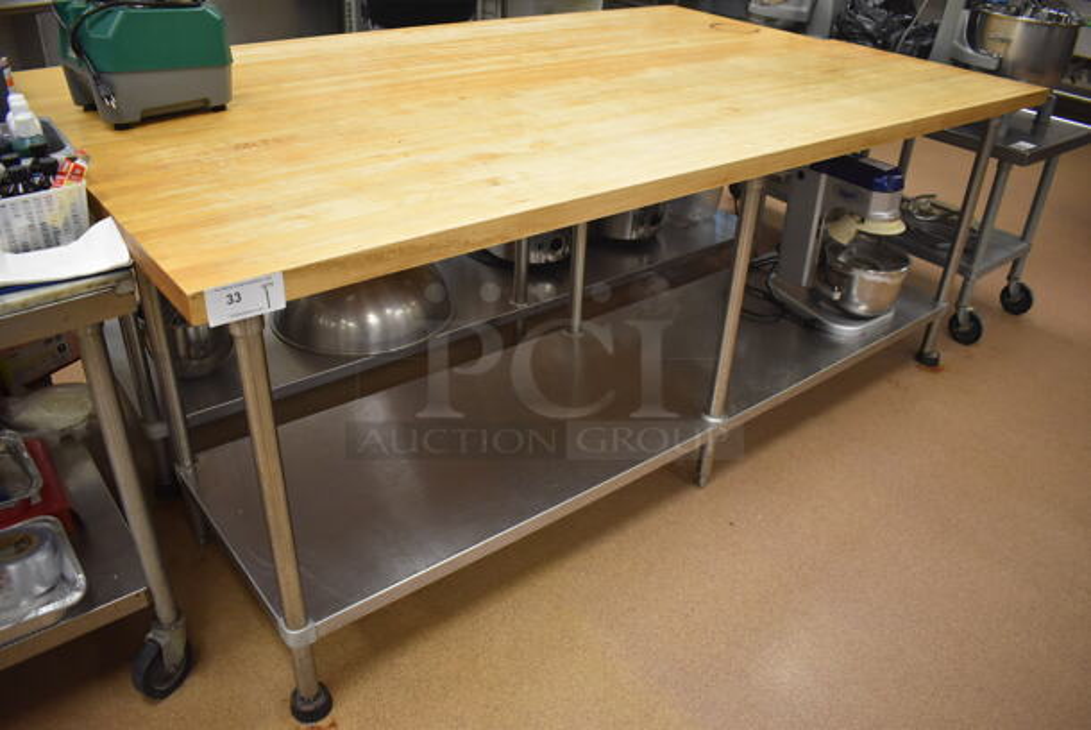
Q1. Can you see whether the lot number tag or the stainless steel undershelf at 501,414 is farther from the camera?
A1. stainless steel undershelf

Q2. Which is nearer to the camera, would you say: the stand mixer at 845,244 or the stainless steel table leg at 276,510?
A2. stainless steel table leg

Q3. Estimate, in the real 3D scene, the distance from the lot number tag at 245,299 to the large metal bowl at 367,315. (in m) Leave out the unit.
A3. 1.45

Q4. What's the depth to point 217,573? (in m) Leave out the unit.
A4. 2.90

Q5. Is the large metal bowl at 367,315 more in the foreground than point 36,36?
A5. Yes

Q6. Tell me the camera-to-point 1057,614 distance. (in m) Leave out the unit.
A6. 2.93

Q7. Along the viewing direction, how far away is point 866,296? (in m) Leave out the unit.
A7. 3.58

